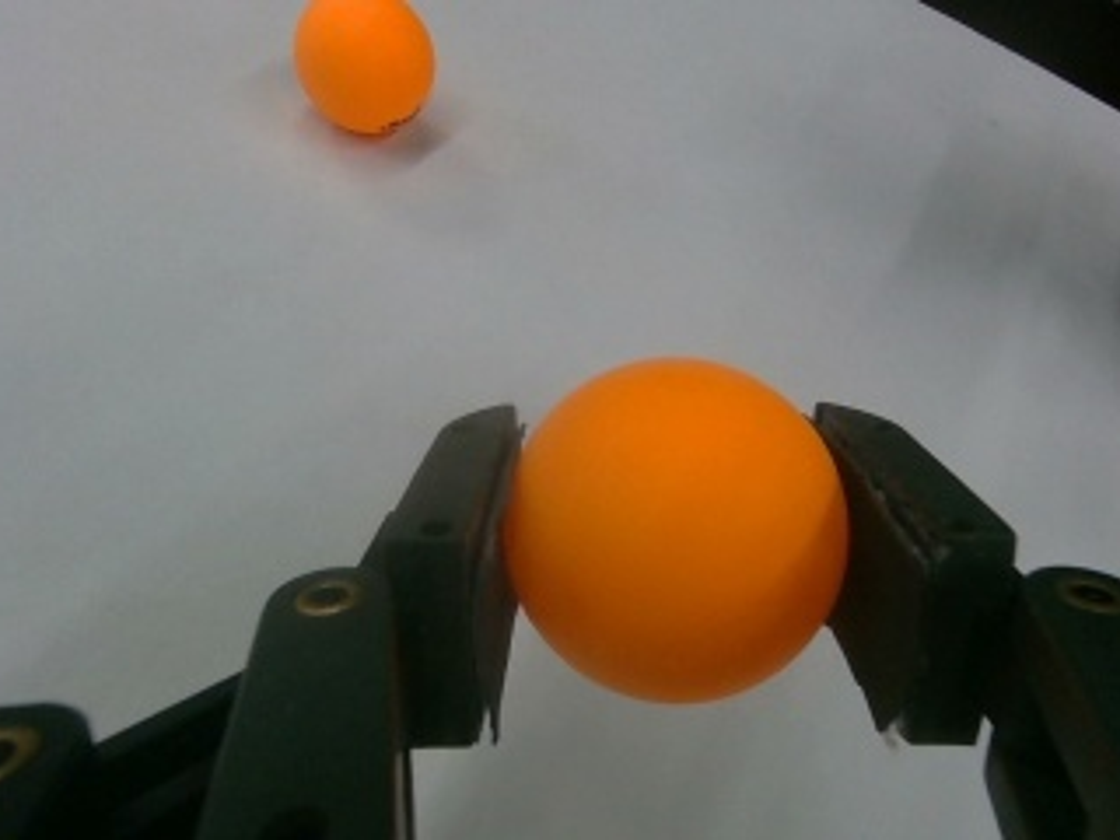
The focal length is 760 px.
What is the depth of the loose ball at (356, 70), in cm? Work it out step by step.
Actual size ~ 3.9 cm
Edges: (295, 70), (435, 70)
Apparent size = 435 - 295 = 140 px
Distance from the camera = focal length * actual size / apparent size = 760 * 3.9 / 140 = 21.2 cm
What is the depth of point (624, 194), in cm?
25.2
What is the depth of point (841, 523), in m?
0.075
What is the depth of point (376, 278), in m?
0.205
